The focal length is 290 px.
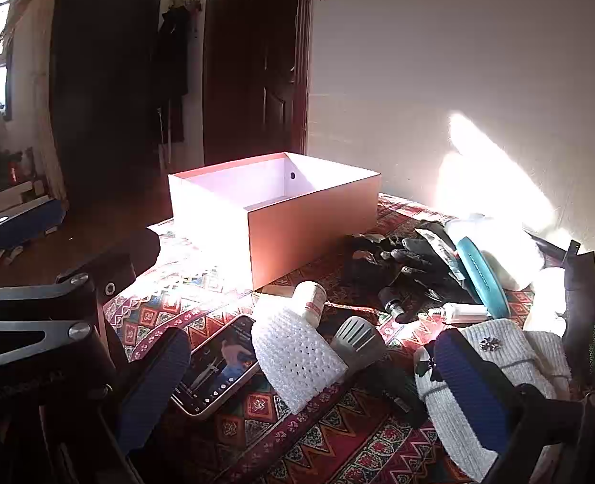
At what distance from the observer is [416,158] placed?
2.631ft

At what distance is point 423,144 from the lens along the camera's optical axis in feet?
2.529

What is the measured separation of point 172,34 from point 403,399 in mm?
1982

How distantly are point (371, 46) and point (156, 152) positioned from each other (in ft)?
5.131

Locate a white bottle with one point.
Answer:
[310,300]

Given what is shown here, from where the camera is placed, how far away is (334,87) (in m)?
0.916

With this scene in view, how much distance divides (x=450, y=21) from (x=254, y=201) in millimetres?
747

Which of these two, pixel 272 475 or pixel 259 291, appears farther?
pixel 259 291

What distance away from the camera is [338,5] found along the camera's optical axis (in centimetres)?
77.7

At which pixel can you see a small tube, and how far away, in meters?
(462, 312), 0.335 meters

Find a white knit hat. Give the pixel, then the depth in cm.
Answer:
(495, 349), 22.4 cm

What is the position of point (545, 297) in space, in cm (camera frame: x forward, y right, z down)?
(34.8, 40.6, 9.2)

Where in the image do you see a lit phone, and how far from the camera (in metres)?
(217, 366), 0.278 metres

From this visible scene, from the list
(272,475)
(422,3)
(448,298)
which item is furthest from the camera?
(422,3)

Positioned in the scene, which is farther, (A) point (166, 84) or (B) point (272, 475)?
(A) point (166, 84)

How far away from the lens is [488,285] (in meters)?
0.344

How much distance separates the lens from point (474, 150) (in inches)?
26.19

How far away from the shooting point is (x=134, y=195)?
1.776 metres

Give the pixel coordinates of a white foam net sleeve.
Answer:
[296, 355]

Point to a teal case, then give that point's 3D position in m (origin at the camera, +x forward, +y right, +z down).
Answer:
(480, 273), at (0.360, 0.262, 0.045)

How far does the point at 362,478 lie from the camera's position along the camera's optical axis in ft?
0.602

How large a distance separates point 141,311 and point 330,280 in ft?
0.919

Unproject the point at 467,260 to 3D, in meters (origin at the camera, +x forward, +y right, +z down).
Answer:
(0.382, 0.251, 0.027)
